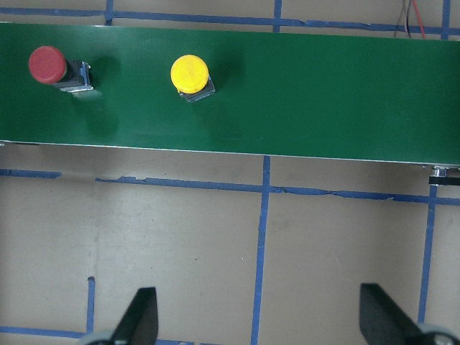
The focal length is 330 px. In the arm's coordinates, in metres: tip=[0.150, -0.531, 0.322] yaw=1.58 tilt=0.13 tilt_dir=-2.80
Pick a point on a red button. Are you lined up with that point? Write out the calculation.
Red button: pixel (48, 64)
Spot straight below the gripper: (250, 219)
Gap right in the picture ≈ -0.210 m
Gap up in the picture ≈ 0.181 m
Picture right, in the arm's axes = (cos(yaw), sin(yaw)) = (cos(1.58), sin(1.58)) = (-0.009, 1.000)
Picture up, in the arm's axes = (-sin(yaw), cos(yaw)) = (-1.000, -0.009)
Move = gap right × picture right + gap up × picture up = -0.210 × (-0.009, 1.000) + 0.181 × (-1.000, -0.009) = (-0.179, -0.212) m
Goal = tip + move = (0.150, -0.531) + (-0.179, -0.212) = (-0.029, -0.743) m
Length of the move = √((-0.179)² + (-0.212)²) = 0.277 m
Lined up (within 0.02 m)? 0.277 ≥ 0.02, so no
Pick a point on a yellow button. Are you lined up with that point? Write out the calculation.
Yellow button: pixel (190, 72)
Spot straight below the gripper: (250, 219)
Gap right in the picture ≈ -0.061 m
Gap up in the picture ≈ 0.170 m
Picture right, in the arm's axes = (cos(yaw), sin(yaw)) = (cos(1.58), sin(1.58)) = (-0.009, 1.000)
Picture up, in the arm's axes = (-sin(yaw), cos(yaw)) = (-1.000, -0.009)
Move = gap right × picture right + gap up × picture up = -0.061 × (-0.009, 1.000) + 0.170 × (-1.000, -0.009) = (-0.169, -0.063) m
Goal = tip + move = (0.150, -0.531) + (-0.169, -0.063) = (-0.019, -0.594) m
Length of the move = √((-0.169)² + (-0.063)²) = 0.180 m
Lined up (within 0.02 m)? 0.180 ≥ 0.02, so no
